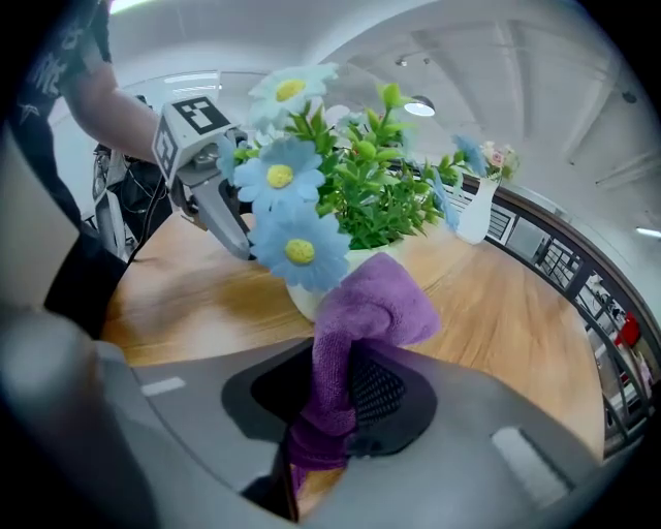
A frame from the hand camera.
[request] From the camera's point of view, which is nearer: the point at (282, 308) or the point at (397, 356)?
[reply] the point at (397, 356)
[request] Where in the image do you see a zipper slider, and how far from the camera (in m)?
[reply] I can't see the zipper slider here.
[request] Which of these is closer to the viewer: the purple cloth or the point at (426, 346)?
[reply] the purple cloth
